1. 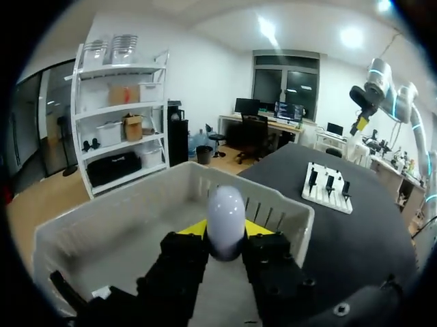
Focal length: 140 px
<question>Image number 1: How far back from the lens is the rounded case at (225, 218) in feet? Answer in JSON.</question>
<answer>{"result_ft": 0.3}</answer>
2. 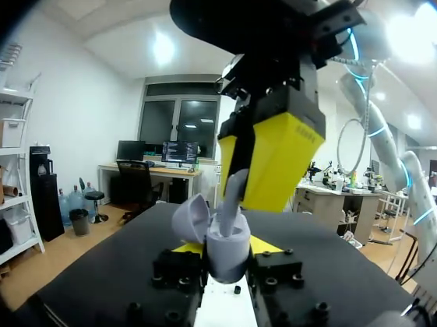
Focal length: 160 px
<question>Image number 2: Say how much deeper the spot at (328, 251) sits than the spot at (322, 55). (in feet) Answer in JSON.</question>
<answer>{"result_ft": 0.8}</answer>
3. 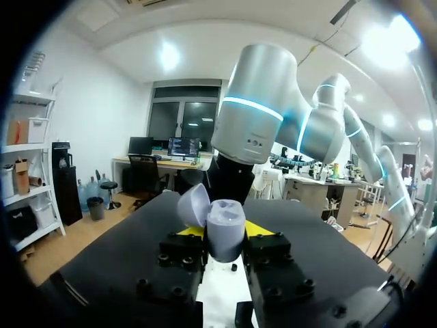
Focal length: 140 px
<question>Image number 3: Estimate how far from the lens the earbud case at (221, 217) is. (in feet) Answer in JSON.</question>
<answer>{"result_ft": 0.3}</answer>
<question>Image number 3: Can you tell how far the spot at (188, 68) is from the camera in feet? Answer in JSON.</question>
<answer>{"result_ft": 7.4}</answer>
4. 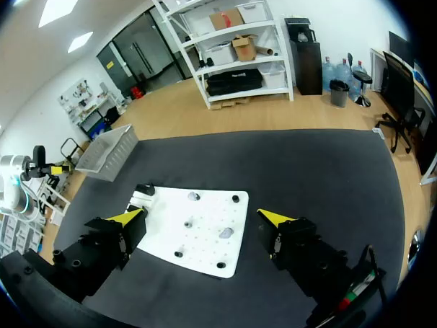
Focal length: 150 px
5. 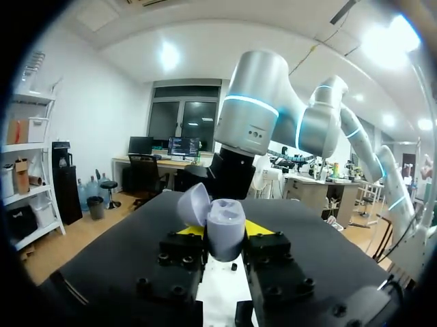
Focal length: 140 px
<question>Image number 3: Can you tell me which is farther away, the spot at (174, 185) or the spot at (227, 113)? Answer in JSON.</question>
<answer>{"result": "spot at (174, 185)"}</answer>
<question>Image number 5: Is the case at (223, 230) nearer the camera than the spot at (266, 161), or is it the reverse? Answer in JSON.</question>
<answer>{"result": "case at (223, 230)"}</answer>
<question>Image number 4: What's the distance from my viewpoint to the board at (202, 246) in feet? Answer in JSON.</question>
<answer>{"result_ft": 0.8}</answer>
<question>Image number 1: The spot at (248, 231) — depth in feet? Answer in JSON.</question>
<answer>{"result_ft": 0.3}</answer>
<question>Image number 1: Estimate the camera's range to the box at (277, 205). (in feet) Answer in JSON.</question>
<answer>{"result_ft": 0.6}</answer>
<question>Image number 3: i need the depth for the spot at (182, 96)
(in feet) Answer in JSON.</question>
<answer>{"result_ft": 9.6}</answer>
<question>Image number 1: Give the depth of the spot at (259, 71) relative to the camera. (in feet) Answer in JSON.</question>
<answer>{"result_ft": 10.0}</answer>
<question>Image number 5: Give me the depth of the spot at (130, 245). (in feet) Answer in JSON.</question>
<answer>{"result_ft": 0.8}</answer>
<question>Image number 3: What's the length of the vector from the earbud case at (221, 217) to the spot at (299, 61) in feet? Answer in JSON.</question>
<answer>{"result_ft": 8.3}</answer>
